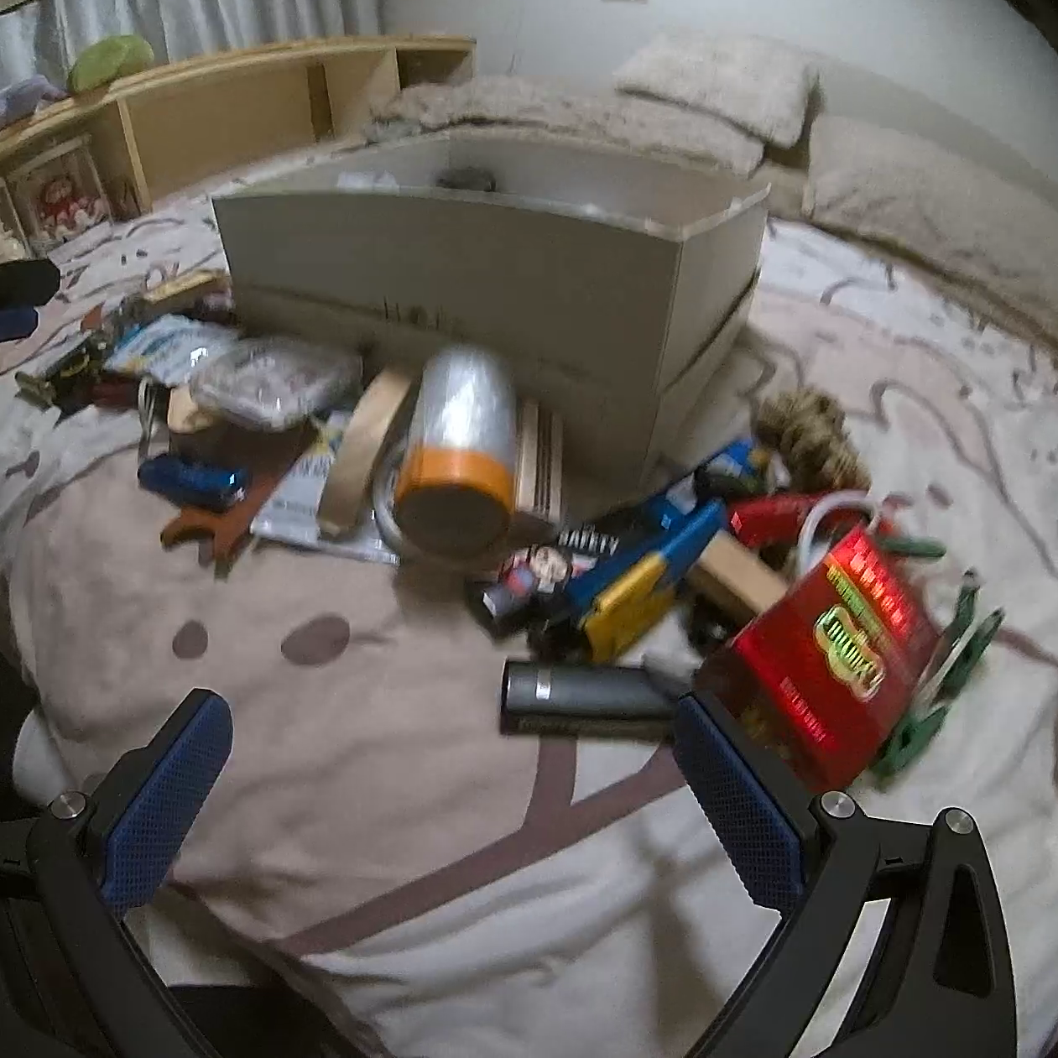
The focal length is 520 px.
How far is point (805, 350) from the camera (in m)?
0.312
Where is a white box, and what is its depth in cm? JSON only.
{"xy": [606, 272], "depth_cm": 16.0}
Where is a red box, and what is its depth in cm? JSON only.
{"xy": [820, 677], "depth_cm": 11.1}
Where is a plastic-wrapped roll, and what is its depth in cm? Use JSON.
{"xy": [456, 480], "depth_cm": 16.1}
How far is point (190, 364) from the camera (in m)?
0.271
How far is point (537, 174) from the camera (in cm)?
36.3
